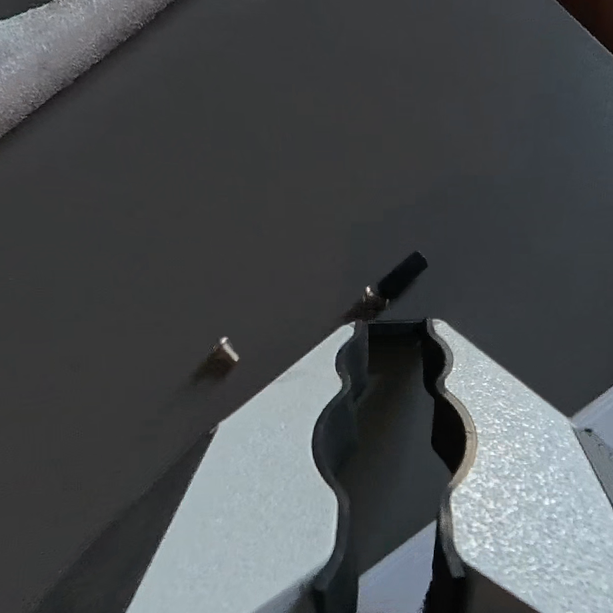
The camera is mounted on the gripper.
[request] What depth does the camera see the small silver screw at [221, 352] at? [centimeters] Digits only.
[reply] 16.0
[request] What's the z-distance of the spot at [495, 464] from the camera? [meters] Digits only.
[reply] 0.081
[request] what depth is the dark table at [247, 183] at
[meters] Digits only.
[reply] 0.178
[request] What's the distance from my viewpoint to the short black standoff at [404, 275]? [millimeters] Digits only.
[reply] 155
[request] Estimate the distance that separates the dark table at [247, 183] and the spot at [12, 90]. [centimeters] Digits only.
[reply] 7.3
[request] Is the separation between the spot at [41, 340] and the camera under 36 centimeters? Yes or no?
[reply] yes
